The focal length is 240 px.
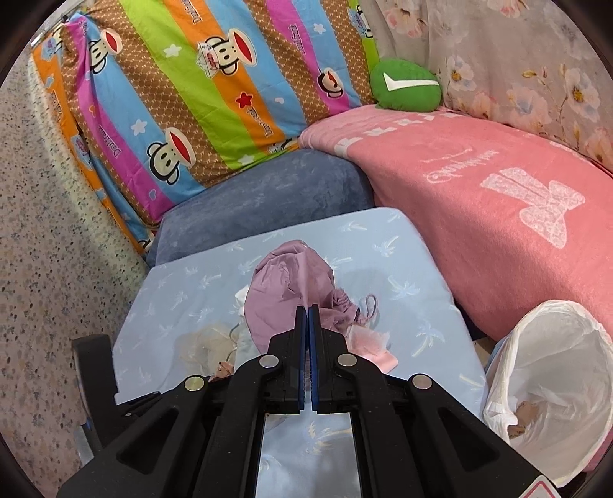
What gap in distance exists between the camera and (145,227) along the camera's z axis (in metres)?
0.858

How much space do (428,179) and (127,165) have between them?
3.203 feet

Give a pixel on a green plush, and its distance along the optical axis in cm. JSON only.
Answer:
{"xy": [406, 84], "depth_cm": 81.9}

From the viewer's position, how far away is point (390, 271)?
345 mm

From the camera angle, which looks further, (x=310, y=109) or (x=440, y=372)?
(x=310, y=109)

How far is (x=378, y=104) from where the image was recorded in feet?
3.182

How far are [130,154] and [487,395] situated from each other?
111.8 cm

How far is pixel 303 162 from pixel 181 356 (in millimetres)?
740

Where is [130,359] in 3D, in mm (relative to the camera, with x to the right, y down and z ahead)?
(-357, 204, 346)

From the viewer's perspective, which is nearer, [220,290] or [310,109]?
[220,290]

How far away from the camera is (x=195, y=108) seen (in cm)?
67.4

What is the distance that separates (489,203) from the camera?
12.44 inches

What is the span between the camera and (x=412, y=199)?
492 millimetres

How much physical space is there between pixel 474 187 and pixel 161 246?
86.5cm

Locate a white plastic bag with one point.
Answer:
(551,368)

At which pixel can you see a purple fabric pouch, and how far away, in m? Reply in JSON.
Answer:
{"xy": [291, 284], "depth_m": 0.154}

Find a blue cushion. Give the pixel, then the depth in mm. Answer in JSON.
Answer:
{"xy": [268, 192], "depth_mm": 721}

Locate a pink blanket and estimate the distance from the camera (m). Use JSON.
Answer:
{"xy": [498, 184], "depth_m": 0.344}

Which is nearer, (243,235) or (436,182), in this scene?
(436,182)

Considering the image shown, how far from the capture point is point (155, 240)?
0.864 meters

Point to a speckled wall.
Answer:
(46,249)

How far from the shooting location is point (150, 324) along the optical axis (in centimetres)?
40.7

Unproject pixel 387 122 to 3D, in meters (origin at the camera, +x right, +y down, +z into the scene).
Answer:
(0.304, -0.518, 0.771)
